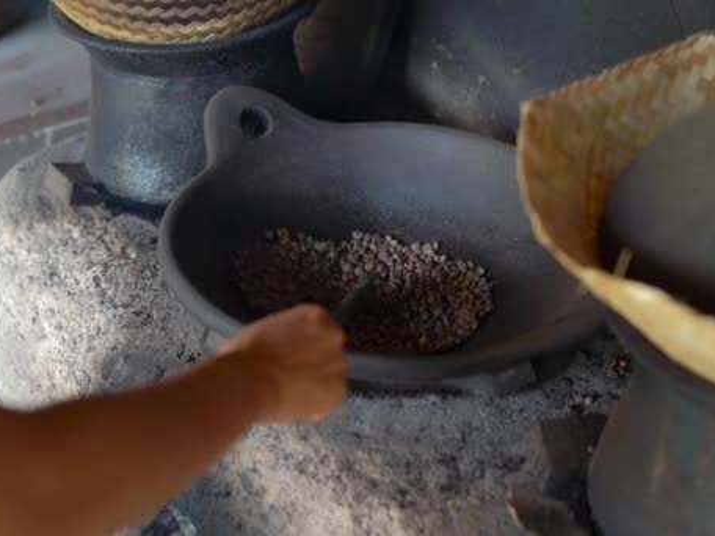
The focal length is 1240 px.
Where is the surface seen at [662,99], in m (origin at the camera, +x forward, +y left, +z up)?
(0.84, -0.21, 0.12)

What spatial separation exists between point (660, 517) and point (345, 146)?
1.90 feet

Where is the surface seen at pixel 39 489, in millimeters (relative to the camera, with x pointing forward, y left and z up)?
(661, 168, -117)

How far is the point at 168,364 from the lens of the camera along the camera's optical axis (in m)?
1.18

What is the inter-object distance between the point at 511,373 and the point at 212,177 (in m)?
0.35

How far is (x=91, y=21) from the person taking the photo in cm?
129

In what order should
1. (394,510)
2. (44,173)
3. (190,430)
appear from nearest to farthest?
(190,430), (394,510), (44,173)

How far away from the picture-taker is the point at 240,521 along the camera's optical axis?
1.10m

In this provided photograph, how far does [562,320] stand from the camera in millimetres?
992

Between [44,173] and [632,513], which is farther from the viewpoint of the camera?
[44,173]

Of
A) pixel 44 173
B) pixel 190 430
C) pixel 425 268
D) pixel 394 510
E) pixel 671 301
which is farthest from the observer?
pixel 44 173

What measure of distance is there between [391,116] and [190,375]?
901 mm

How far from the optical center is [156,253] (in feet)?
4.31

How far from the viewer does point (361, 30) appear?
1.63 metres

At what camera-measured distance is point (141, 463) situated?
0.70 metres

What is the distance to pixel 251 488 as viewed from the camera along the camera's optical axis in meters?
1.08

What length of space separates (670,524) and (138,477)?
1.13 feet

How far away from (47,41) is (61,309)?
91 centimetres

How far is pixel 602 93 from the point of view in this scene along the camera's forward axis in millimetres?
821

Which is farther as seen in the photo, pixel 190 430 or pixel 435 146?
pixel 435 146

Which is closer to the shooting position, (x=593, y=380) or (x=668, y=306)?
(x=668, y=306)

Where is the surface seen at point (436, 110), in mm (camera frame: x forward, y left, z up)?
(1575, -101, 200)

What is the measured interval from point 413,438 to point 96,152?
0.58 meters
